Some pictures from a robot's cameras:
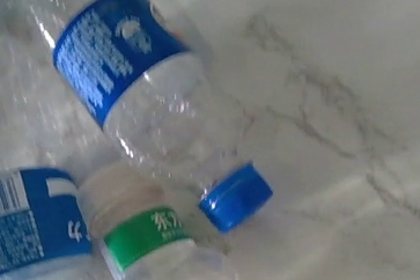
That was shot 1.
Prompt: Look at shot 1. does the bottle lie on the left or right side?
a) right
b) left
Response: b)

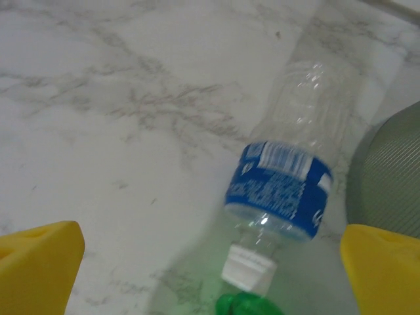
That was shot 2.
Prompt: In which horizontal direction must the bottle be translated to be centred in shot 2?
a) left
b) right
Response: a)

